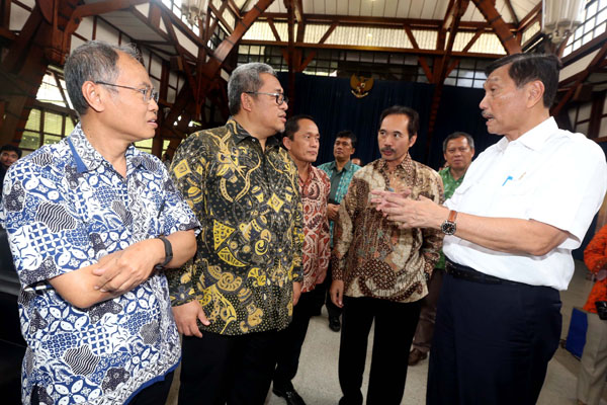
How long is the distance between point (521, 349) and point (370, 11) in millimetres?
12611

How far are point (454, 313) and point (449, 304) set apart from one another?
5cm

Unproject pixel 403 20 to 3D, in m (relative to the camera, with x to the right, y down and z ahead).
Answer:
(3.37, -6.14, 11.54)

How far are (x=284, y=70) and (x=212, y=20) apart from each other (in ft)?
10.1

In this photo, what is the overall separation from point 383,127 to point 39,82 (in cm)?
569

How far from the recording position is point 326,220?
7.61ft

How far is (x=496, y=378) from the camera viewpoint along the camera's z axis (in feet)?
3.94

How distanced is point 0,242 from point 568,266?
8.87 feet

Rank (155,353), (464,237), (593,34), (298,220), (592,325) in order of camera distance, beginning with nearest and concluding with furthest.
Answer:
(155,353), (464,237), (298,220), (592,325), (593,34)

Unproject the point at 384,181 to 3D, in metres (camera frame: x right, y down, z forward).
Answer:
(0.45, -0.12, 1.90)

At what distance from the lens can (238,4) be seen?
11.9 m

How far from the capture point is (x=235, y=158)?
4.43 feet

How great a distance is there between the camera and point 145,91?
3.24 feet

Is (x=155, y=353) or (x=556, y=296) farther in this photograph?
(x=556, y=296)

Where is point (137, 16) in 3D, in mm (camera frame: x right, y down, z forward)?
(-3368, -3757, 6910)

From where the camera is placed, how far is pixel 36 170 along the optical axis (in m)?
0.79

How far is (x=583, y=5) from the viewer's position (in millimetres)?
4125

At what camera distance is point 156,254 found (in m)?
0.88

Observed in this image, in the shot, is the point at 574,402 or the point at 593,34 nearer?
the point at 574,402

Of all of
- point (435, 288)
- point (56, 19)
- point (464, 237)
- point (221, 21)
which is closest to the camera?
point (464, 237)

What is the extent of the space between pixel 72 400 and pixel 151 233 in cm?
44

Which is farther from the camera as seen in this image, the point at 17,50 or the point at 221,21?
the point at 221,21

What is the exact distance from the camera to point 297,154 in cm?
230
